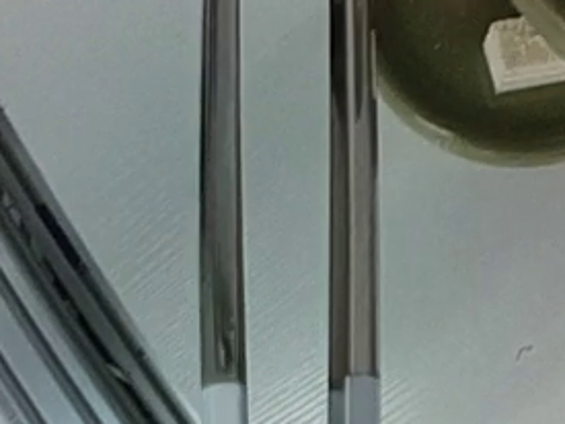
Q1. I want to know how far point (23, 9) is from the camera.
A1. 40.3 cm

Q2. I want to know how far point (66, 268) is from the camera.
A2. 38.3 cm

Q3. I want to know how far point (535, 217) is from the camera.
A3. 34.3 cm

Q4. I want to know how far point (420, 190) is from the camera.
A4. 35.4 cm

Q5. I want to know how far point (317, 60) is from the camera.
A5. 36.8 cm

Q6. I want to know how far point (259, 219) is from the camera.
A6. 36.6 cm

